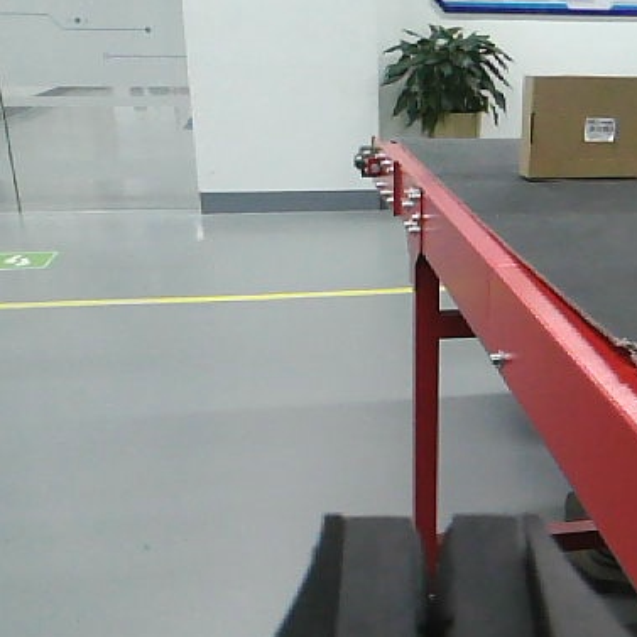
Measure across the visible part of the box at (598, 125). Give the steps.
Actual span ≈ 11.8 cm
Edge pixels: (598, 76), (598, 176)
Span in pixels = 176 - 76 = 100 px
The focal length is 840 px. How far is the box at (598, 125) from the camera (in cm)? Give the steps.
Distance = focal length · actual span / span in pixels = 840 · 11.8 / 100 = 99.1 cm
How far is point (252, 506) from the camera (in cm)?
177.8
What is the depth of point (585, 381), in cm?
55.8
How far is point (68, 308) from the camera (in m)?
2.928
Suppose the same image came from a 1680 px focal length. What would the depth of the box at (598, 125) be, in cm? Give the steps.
Distance = focal length · actual span / span in pixels = 1680 · 11.8 / 100 = 198.2 cm
